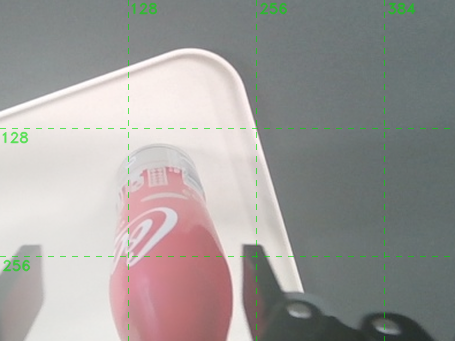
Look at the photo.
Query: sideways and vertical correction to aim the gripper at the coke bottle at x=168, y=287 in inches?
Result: right: 0.4 inches and down: 0.0 inches
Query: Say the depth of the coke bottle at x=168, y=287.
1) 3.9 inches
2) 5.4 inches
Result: 2
